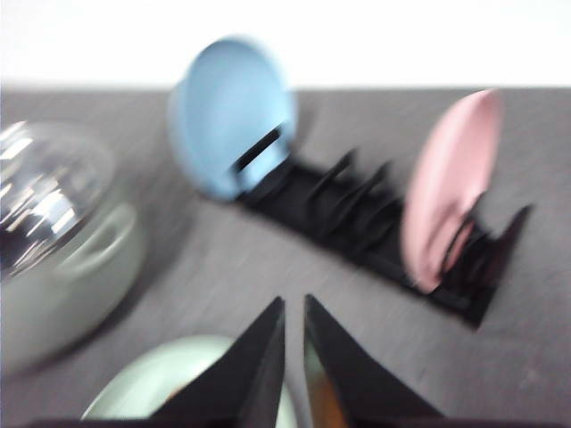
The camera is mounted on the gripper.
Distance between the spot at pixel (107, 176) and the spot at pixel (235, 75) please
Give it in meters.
0.23 meters
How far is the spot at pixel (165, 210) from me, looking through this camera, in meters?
0.58 meters
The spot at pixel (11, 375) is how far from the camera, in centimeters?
42 centimeters
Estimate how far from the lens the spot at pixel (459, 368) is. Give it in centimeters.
40 centimeters
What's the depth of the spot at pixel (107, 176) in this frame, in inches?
17 inches
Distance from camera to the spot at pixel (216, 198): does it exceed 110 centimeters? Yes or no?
no
